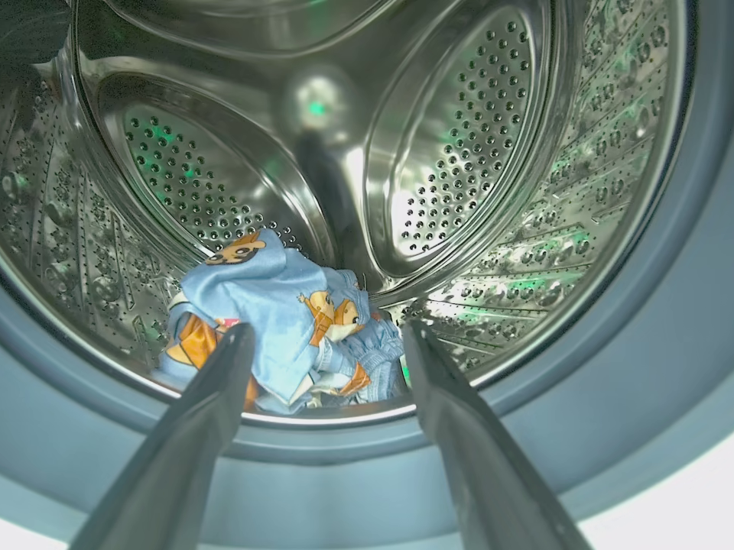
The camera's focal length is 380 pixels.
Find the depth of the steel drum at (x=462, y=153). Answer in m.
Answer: It's 0.458 m away.
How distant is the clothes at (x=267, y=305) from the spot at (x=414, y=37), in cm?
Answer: Somewhere around 32.8 cm.
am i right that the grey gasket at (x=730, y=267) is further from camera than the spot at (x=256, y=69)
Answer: No.
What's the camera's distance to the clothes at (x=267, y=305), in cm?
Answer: The camera is 22.0 cm from the clothes at (x=267, y=305).
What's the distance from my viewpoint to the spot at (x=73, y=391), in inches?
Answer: Somewhere near 7.0 in.
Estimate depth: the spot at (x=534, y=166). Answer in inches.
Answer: 17.3 in, roughly.
